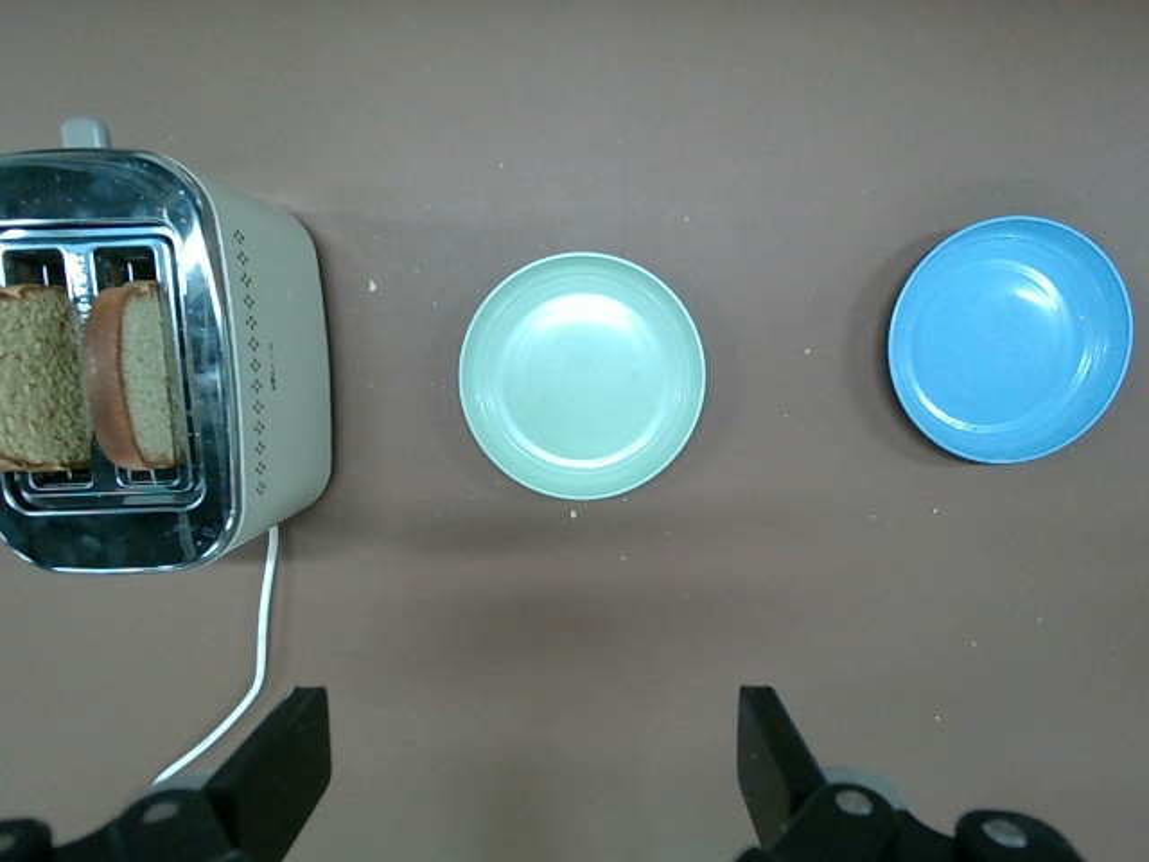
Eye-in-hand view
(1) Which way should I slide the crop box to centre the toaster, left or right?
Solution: Left.
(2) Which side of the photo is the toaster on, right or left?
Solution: Left.
